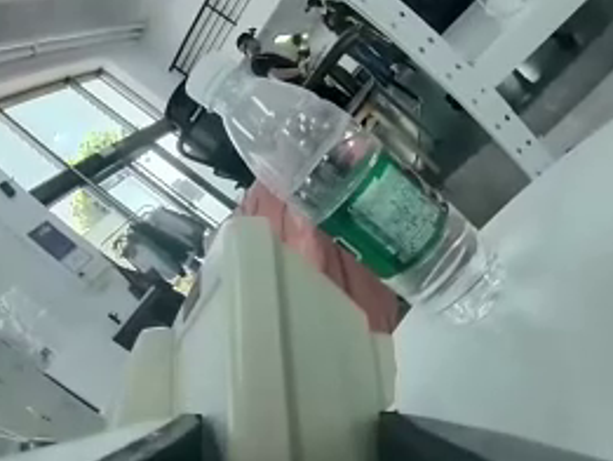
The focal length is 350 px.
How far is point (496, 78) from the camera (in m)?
0.496
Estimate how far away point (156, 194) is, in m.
5.367
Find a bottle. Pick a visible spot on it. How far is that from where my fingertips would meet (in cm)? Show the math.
Where the fingertips would meet: at (260, 405), depth ~ 10.7 cm
Bottle: at (304, 147), depth ~ 18.4 cm
Ahead = object depth - fingertip depth = 18.4 - 10.7 = 7.7 cm
Right of the fingertips ~ 1.8 cm
Down from the fingertips ~ -10.2 cm
Straight-line distance = sqrt(ahead**2 + right**2 + down**2) = sqrt(7.7**2 + 1.8**2 + (-10.2)**2) = 12.9 cm
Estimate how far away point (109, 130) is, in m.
5.513
